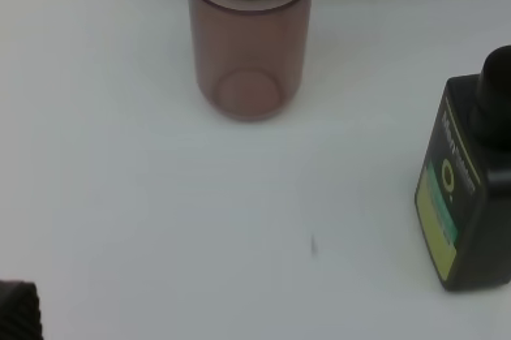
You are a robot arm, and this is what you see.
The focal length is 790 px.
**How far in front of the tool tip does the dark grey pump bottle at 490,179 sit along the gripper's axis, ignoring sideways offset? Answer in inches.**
about 7.5in

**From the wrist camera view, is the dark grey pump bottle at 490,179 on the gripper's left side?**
no

